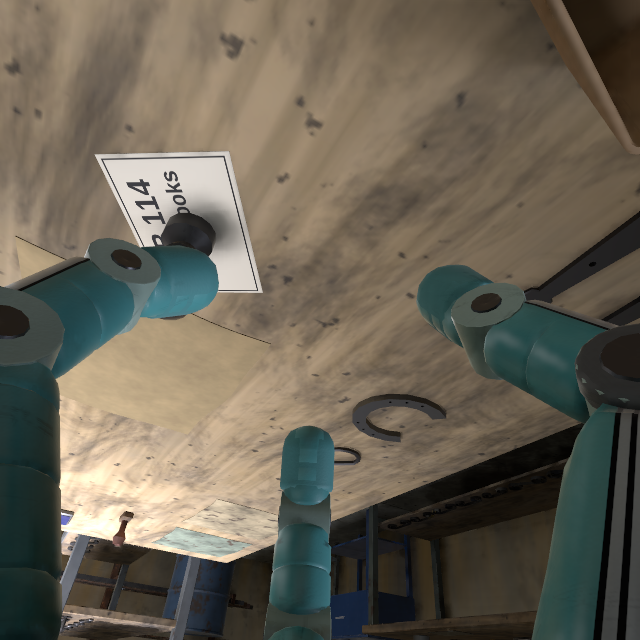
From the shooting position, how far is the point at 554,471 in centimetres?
228.4

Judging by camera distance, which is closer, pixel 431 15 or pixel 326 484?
pixel 326 484

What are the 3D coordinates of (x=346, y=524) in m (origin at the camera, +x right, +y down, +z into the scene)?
(0.243, 1.875, 4.070)

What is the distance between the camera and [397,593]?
3.688 metres

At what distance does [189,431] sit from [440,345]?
42.5cm

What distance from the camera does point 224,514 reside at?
103.5cm

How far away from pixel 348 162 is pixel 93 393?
1.651 ft

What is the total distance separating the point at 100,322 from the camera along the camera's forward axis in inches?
3.42

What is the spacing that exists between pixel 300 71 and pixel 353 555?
4.445 metres

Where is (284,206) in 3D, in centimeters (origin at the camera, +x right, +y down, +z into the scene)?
(-2.9, -9.2, 35.8)

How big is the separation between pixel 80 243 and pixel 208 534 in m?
1.016

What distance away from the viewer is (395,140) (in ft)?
1.013

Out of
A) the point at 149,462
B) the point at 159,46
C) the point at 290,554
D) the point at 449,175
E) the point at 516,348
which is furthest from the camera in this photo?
the point at 149,462

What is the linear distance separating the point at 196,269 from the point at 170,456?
75.7 cm

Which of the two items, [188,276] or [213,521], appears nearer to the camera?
[188,276]

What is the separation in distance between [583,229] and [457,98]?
0.514 ft

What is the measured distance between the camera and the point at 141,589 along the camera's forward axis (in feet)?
14.719

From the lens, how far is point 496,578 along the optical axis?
2968 millimetres

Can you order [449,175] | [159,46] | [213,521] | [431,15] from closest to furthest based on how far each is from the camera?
[431,15] < [159,46] < [449,175] < [213,521]

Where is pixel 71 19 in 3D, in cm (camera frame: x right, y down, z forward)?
(-14.9, -18.0, 26.6)

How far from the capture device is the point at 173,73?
28.6cm

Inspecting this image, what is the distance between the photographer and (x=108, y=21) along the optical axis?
10.45 inches

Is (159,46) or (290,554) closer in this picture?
(290,554)
